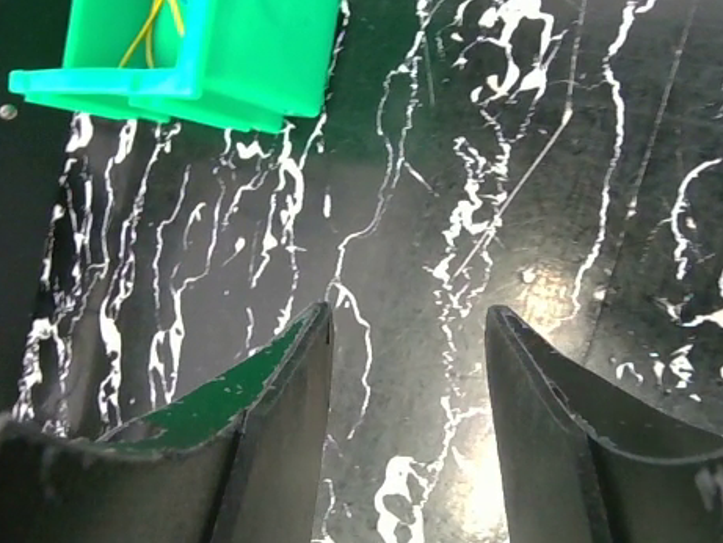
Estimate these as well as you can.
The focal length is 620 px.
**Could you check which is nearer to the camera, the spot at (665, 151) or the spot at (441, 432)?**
The spot at (665, 151).

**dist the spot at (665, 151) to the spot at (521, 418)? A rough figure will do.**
Around 5 inches.

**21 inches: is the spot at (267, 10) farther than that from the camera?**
No.

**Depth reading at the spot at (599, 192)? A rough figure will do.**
Around 8 inches.

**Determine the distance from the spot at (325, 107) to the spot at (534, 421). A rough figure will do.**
Around 9 inches.

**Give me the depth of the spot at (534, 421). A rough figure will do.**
Around 4 inches.

